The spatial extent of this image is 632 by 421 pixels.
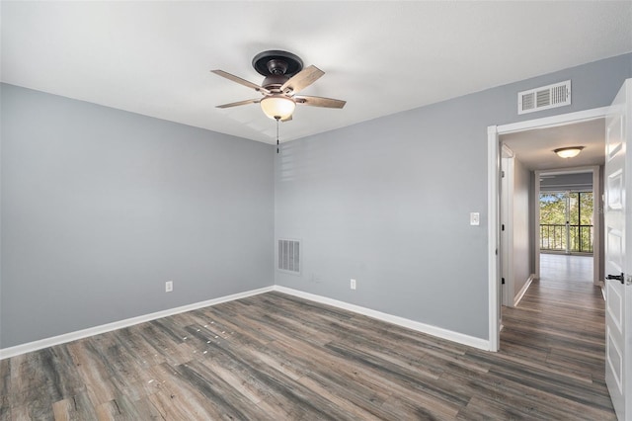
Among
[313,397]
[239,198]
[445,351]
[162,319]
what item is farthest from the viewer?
[239,198]

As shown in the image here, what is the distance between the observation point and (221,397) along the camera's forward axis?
2.06 m

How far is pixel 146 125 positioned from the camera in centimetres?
350

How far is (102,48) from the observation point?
2094 millimetres

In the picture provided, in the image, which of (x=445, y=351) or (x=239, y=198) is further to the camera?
(x=239, y=198)

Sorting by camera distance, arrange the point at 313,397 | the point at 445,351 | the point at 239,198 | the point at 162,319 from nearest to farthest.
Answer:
the point at 313,397, the point at 445,351, the point at 162,319, the point at 239,198

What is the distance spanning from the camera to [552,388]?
2129mm

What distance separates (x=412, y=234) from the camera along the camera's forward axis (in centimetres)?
329

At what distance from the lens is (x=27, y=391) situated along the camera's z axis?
2135 millimetres

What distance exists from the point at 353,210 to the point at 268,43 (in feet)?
7.63

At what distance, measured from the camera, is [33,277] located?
109 inches

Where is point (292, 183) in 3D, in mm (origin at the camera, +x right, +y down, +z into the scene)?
(-375, -439, 4656)

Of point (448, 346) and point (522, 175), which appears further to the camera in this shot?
point (522, 175)

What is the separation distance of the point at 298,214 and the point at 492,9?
3.40 meters

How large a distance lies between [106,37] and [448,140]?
305 centimetres

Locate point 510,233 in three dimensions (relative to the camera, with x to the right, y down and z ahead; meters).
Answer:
(2.68, 0.32, 3.97)

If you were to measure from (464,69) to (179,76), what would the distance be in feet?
7.98

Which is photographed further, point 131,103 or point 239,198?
point 239,198

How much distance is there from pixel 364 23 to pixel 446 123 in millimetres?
1640

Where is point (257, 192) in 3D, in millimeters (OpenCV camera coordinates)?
(-955, -297, 4684)

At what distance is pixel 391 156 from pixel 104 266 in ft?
11.5

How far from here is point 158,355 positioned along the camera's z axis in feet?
8.73

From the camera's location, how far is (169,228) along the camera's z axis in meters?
3.70
